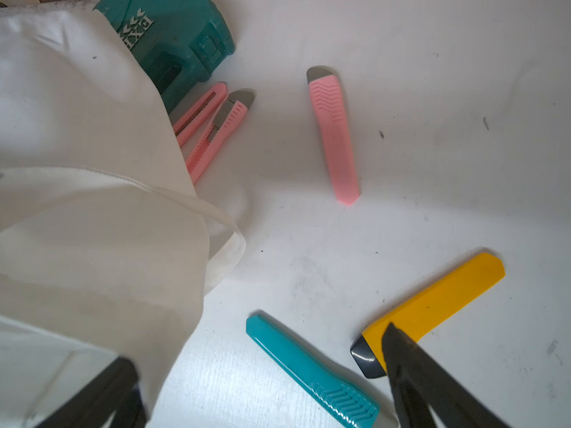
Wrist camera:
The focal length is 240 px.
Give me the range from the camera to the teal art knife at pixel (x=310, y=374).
Around 23.6 cm
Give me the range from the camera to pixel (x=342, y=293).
Around 25.4 cm
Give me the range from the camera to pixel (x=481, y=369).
Around 22.8 cm
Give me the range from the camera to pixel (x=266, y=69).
Around 31.3 cm
